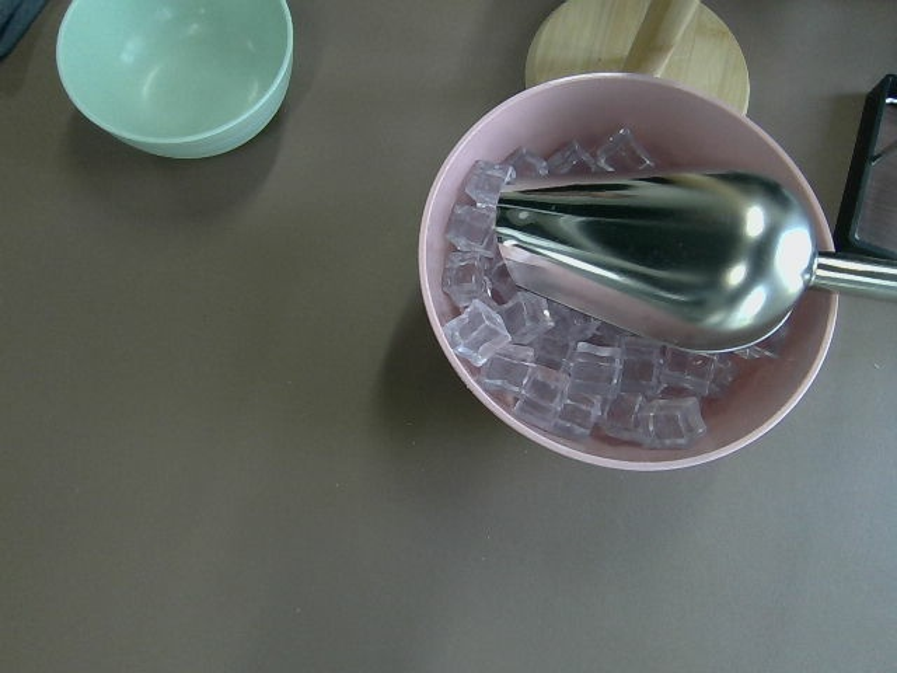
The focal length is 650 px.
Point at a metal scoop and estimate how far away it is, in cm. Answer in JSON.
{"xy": [693, 260], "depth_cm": 29.2}
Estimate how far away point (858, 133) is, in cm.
43.4
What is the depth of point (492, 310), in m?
0.33
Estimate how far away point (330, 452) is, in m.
0.37
